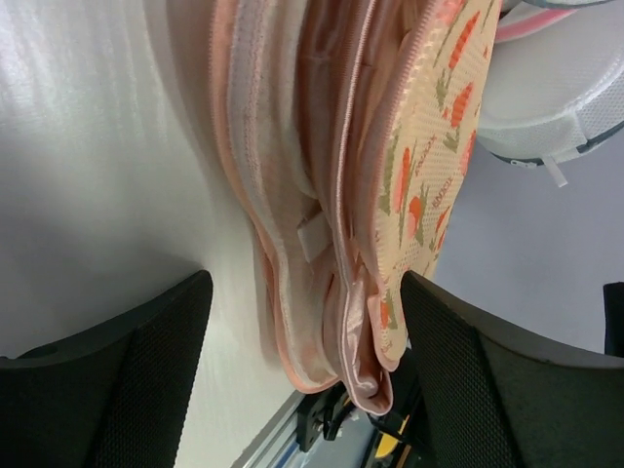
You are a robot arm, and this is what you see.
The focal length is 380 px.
How much approach distance remains between the fingertips and the pink zipper seen at (343, 127), in cm?
Approximately 1.6 cm

The small white tag seen at (314, 237): nearer than 2.7 cm to the end effector's fingertips? (Y/N)
N

I need to line up with the pink zipper seen at (343, 127). How far sideways, in cm?
Right: 1.3 cm

